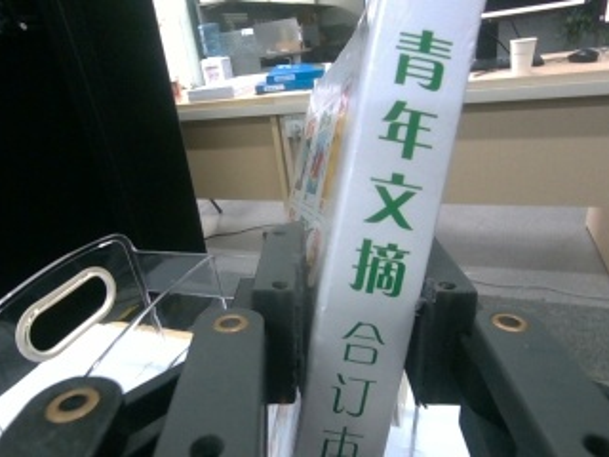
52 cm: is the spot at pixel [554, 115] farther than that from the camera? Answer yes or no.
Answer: yes
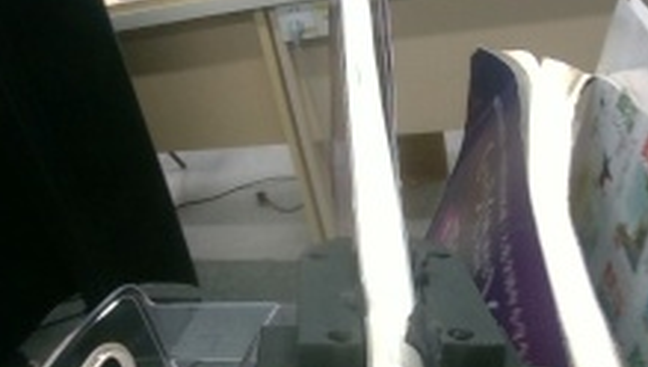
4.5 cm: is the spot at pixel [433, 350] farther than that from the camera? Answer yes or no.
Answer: yes
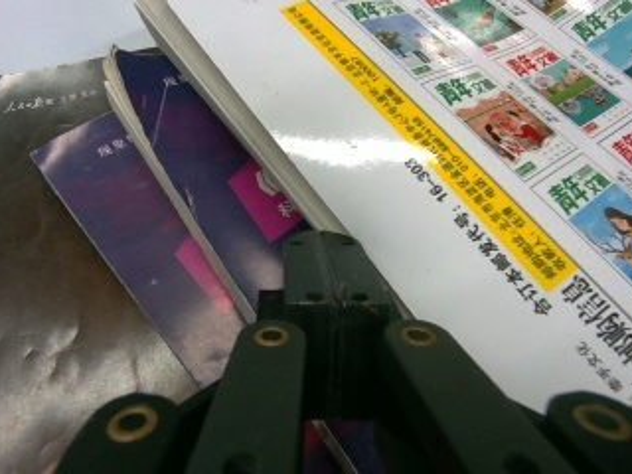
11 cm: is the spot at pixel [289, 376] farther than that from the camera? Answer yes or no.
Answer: no
